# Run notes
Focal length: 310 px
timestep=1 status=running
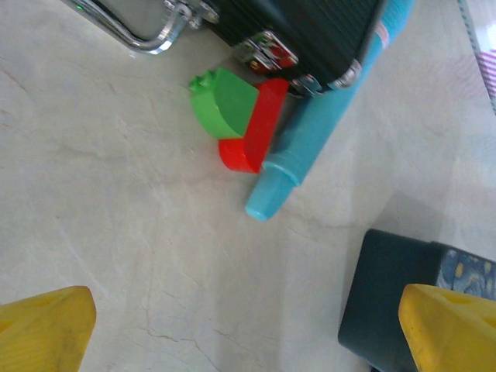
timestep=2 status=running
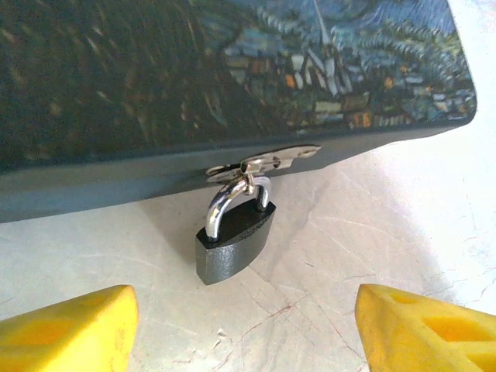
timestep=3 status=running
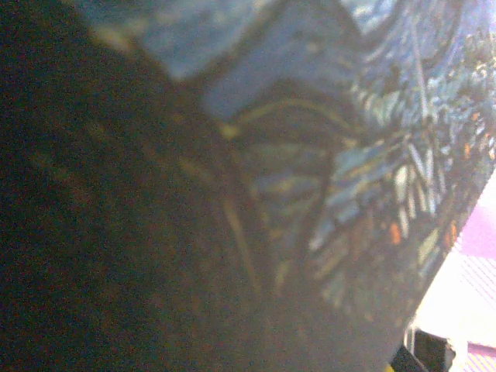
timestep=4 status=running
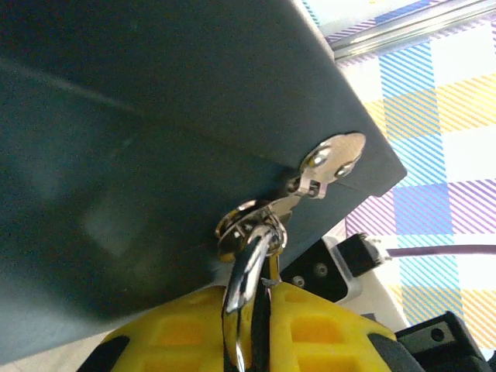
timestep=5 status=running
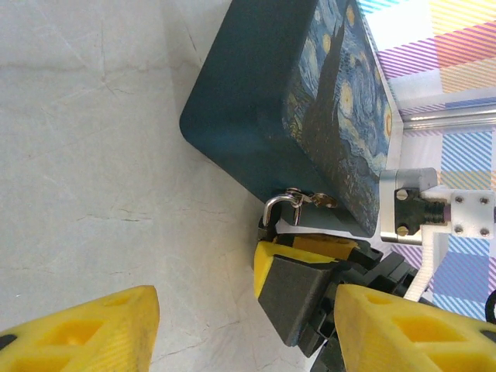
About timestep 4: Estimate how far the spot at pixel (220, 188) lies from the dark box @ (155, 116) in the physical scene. Roughly 24mm.
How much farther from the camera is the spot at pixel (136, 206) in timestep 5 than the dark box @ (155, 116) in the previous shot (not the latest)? 119mm.
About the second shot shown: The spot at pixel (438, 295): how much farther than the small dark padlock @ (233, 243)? Roughly 93mm.
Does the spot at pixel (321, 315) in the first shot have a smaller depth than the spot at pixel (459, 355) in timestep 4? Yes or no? No.
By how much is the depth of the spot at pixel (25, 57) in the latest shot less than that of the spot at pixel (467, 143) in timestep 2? 132mm.
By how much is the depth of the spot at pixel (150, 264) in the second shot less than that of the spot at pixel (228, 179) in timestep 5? 104mm.
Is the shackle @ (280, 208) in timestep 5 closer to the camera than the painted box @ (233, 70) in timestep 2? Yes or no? No.
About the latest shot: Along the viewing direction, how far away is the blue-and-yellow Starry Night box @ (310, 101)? Roughly 154mm.
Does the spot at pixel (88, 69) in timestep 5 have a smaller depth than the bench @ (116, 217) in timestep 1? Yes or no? Yes.
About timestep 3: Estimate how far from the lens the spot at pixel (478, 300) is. Roughly 499mm.
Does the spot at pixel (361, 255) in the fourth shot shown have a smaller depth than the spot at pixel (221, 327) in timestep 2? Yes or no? No.
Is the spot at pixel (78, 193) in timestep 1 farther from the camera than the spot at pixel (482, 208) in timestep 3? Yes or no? No.
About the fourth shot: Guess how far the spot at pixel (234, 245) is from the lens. Roughly 71mm.
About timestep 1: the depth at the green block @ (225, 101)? Roughly 174mm.
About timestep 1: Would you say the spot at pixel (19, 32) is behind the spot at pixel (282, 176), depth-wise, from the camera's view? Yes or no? No.
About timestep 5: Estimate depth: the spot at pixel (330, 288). Roughly 176mm.
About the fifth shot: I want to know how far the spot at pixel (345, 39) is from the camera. Roughly 191mm.
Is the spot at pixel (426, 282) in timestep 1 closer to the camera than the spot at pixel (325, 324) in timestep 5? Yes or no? No.
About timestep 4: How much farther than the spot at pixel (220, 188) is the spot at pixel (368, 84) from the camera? Roughly 551mm.
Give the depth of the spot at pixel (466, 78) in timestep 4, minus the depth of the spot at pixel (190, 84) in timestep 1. 338mm.
